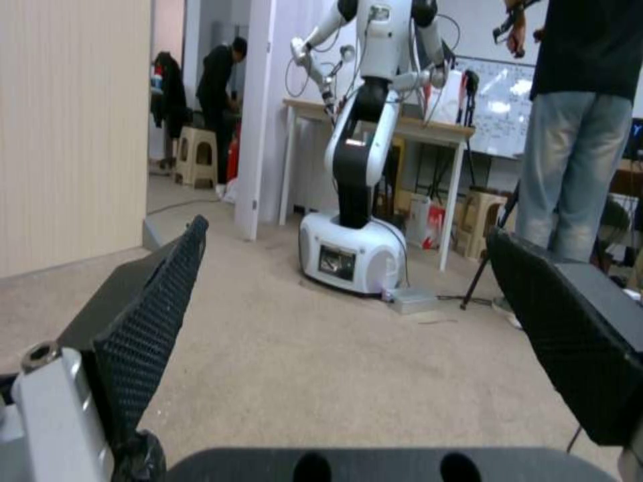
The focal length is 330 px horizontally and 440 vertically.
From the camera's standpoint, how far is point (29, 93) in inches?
42.71

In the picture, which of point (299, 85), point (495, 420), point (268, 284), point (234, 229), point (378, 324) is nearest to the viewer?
point (495, 420)

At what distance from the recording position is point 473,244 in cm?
239.1

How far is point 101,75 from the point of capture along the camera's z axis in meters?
1.27

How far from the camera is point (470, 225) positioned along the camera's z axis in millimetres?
2455

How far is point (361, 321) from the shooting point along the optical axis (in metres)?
1.27

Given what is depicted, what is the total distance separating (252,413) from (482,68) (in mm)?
4605

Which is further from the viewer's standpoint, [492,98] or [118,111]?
[492,98]

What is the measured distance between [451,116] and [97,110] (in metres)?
2.03

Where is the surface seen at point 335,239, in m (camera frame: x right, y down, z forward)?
(0.058, -0.004, 1.442)

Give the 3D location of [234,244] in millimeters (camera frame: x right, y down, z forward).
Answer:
(-498, 15, 1850)

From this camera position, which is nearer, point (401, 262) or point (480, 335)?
point (480, 335)

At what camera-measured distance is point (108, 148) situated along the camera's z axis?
1352 millimetres

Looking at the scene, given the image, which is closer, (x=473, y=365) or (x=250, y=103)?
(x=473, y=365)

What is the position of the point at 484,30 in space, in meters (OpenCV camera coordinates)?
(2.111, -2.054, 4.204)

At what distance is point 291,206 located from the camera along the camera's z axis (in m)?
2.83

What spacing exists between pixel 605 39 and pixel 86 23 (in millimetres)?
1946

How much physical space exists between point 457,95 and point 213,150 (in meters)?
2.16

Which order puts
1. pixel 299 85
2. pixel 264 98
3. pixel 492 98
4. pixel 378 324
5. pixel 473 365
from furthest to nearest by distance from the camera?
pixel 492 98
pixel 299 85
pixel 264 98
pixel 378 324
pixel 473 365

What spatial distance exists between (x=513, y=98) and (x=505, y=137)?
37.6 cm

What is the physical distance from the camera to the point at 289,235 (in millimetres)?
2203

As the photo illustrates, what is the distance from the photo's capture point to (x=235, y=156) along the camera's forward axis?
10.033ft

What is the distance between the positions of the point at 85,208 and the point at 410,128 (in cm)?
184.7
